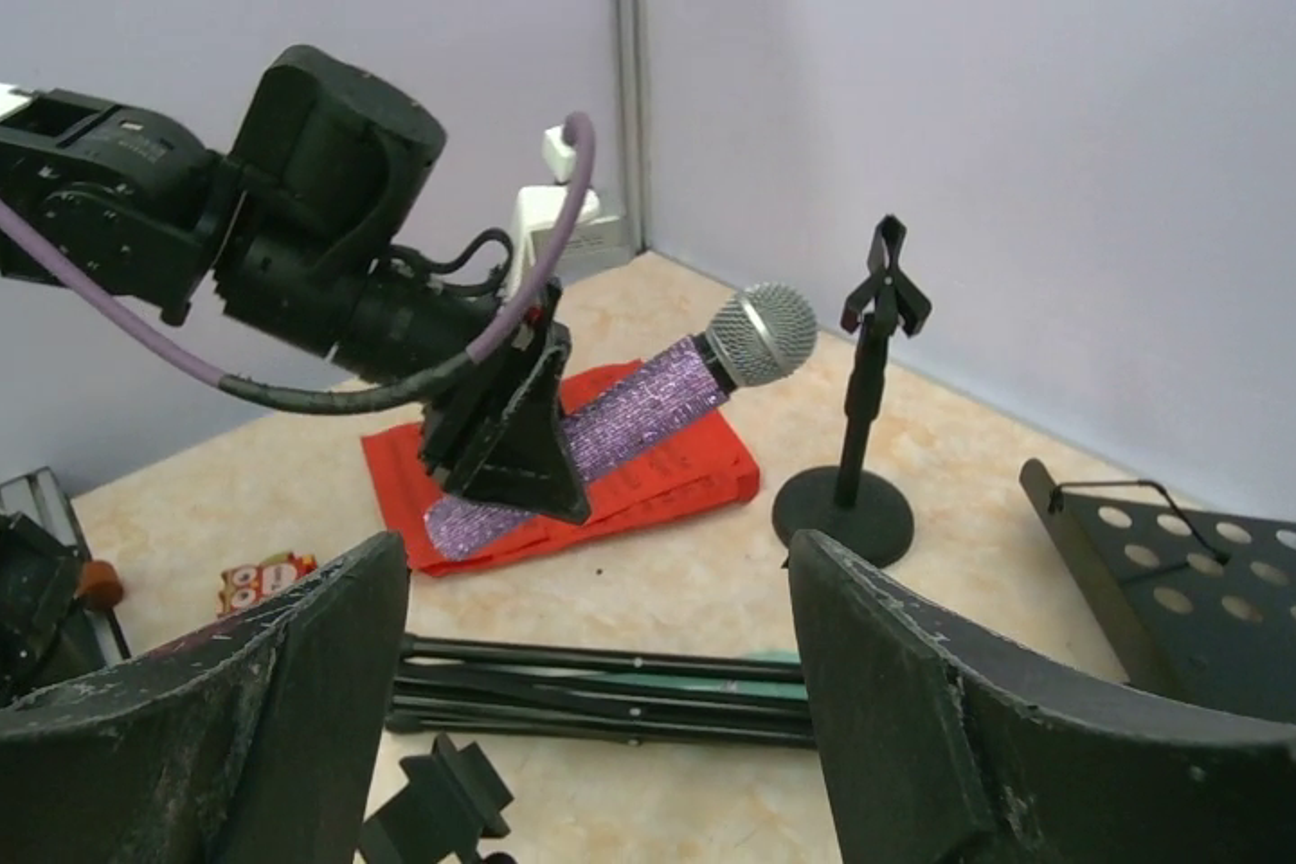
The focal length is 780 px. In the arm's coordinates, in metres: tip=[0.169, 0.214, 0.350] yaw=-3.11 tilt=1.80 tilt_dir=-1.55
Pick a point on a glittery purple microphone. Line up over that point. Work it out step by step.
Glittery purple microphone: at (755, 342)
Where the gripper would land: below the picture
Offset right in the picture ≈ 0.068 m
Offset up in the picture ≈ 0.229 m
Picture right, in the arm's axes = (cos(yaw), sin(yaw)) = (cos(-3.11), sin(-3.11)) = (-1.000, -0.032)
Picture up, in the arm's axes = (-sin(yaw), cos(yaw)) = (0.032, -1.000)
Move = offset right * picture right + offset up * picture up = 0.068 * (-1.000, -0.032) + 0.229 * (0.032, -1.000) = (-0.061, -0.231) m
Target = tip + move = (0.169, 0.214) + (-0.061, -0.231) = (0.108, -0.017) m
Length of the move = sqrt((-0.061)^2 + (-0.231)^2) = 0.239 m
Lined up before moving (within 0.02 m)? 0.239 >= 0.02, so no
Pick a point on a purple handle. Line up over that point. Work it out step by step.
Purple handle: at (668, 395)
Where the gripper would land: below the picture
Offset right in the picture ≈ 0.025 m
Offset up in the picture ≈ 0.226 m
Picture right, in the arm's axes = (cos(yaw), sin(yaw)) = (cos(-3.11), sin(-3.11)) = (-1.000, -0.032)
Picture up, in the arm's axes = (-sin(yaw), cos(yaw)) = (0.032, -1.000)
Move = offset right * picture right + offset up * picture up = 0.025 * (-1.000, -0.032) + 0.226 * (0.032, -1.000) = (-0.018, -0.227) m
Target = tip + move = (0.169, 0.214) + (-0.018, -0.227) = (0.151, -0.013) m
Length of the move = sqrt((-0.018)^2 + (-0.227)^2) = 0.228 m
Lined up before moving (within 0.02 m)? 0.228 >= 0.02, so no
